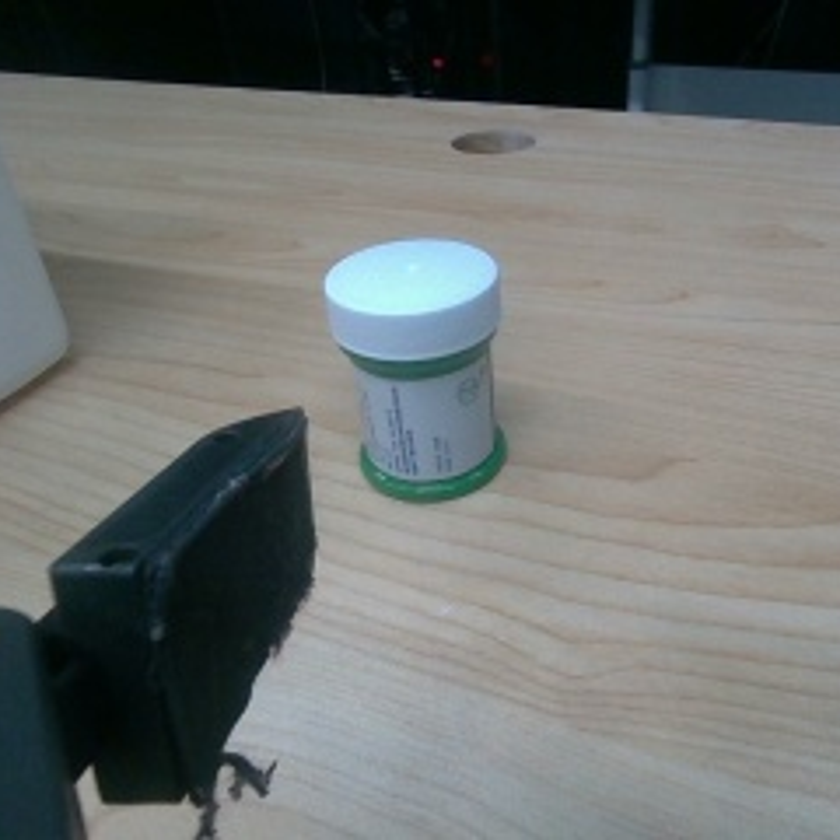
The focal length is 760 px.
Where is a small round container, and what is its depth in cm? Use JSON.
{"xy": [414, 288], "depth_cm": 17.0}
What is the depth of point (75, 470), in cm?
20.5
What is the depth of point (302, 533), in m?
0.088
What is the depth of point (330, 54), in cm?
149.8
